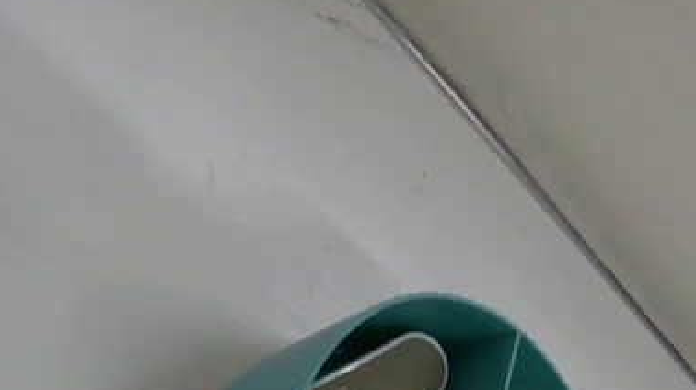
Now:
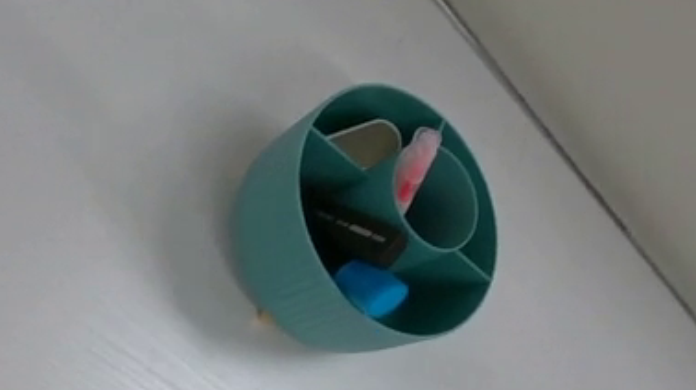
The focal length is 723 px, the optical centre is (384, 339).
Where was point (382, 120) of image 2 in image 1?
[417, 334]
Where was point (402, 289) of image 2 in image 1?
out of view
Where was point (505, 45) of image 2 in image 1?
[558, 167]
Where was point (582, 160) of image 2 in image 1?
[656, 307]
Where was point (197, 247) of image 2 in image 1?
out of view
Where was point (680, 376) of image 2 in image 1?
out of view
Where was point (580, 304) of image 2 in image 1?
out of view
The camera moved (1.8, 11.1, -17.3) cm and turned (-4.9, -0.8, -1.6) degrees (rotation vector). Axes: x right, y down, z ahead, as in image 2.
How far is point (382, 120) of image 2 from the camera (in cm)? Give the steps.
Same point in image 1: (417, 334)
Lens distortion: small
With the camera's turn undone = (417, 334) rotated by (4.9, 0.8, 1.6) degrees = (428, 273)
Shift in y = 273 - 120 = 153 px
Pixels from centre = 273 - 339 = -66 px
Depth = (focal length * move down - pixels from centre * move ahead) / shift = (723 * 11.1 - (-66) * (-17.3)) / 153 = (8025.3 - 1141.8) / 153 = 6883.5 / 153 = 45.0 cm
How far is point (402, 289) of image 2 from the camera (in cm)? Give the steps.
Same point in image 1: out of view, so can't triangulate
Estimated depth ≈ 36.6 cm
